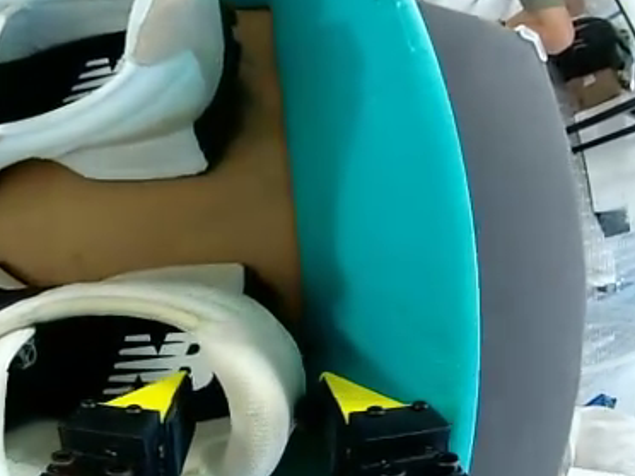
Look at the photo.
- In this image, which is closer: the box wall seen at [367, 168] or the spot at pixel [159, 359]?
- The box wall seen at [367, 168].
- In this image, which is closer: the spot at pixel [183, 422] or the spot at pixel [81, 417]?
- The spot at pixel [81, 417].
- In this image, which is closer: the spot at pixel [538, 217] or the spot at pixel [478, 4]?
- The spot at pixel [538, 217].
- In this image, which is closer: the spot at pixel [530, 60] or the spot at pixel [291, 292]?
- The spot at pixel [291, 292].
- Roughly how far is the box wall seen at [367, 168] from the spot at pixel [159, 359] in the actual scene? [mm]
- About 120 mm.
